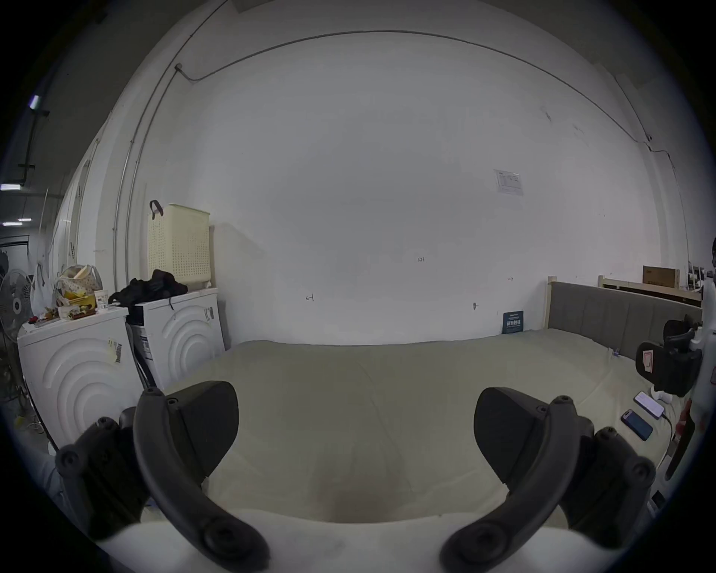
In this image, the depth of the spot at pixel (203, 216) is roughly 107.2 centimeters.
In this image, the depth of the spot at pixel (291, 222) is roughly 118.2 centimeters.
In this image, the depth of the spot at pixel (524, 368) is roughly 65.3 centimeters.
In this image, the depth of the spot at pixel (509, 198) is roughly 105.8 centimeters.
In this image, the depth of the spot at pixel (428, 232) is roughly 112.6 centimeters.
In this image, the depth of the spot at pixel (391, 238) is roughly 114.5 centimeters.
